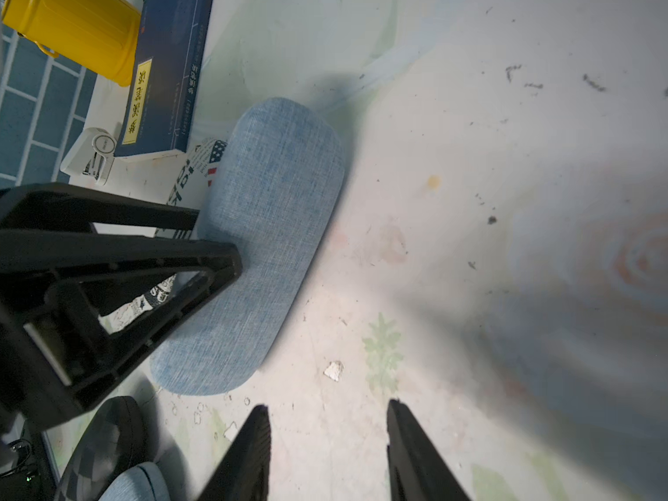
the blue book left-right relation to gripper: Left
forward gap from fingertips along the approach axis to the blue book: 32.7cm
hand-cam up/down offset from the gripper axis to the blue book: 15.8cm up
